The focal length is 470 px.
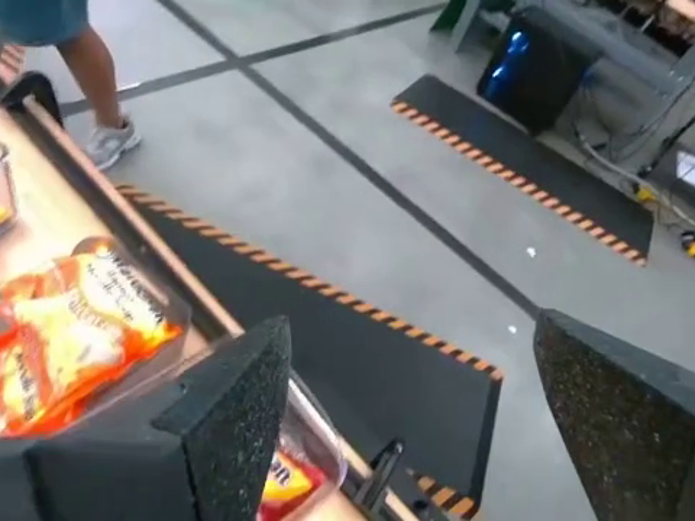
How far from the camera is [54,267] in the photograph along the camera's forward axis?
0.426 metres

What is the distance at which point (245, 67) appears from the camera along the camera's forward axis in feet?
7.328

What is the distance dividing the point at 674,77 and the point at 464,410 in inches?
80.71

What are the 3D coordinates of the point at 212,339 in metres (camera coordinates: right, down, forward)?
(-0.143, 0.084, 0.504)

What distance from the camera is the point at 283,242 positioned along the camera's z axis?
168.1 cm

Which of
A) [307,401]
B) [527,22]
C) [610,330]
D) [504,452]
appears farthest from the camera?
[527,22]

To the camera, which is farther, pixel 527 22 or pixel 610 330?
pixel 527 22

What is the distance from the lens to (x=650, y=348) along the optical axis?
6.092 ft

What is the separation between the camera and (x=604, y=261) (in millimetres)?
2105

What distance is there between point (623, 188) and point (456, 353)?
5.333 ft

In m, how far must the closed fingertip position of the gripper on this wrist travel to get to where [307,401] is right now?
0.315

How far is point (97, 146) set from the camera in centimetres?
166.3

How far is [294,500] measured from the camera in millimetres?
379

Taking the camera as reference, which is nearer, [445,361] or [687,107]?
[445,361]

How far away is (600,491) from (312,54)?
2.638 m

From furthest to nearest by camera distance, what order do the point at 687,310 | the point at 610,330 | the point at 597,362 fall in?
the point at 687,310 → the point at 610,330 → the point at 597,362

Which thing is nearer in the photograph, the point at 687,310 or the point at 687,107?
the point at 687,310

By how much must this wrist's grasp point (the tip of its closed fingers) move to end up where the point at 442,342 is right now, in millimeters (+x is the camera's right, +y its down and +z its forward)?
(311, 262, 1492)

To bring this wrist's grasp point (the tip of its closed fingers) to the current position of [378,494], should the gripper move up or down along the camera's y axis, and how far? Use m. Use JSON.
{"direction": "down", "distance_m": 0.200}

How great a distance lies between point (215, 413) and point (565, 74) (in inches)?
106.22

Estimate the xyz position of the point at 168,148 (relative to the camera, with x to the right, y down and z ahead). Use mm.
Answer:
(-673, -424, 1793)

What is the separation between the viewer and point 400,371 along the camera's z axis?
1482 mm

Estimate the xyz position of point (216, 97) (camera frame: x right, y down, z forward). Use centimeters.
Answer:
(-56.6, -70.5, 204.8)

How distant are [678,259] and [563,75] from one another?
3.566 feet

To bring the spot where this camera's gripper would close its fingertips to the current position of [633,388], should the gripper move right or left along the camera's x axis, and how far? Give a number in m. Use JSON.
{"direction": "right", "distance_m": 0.029}

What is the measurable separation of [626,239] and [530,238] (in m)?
0.584

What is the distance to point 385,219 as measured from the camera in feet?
6.204
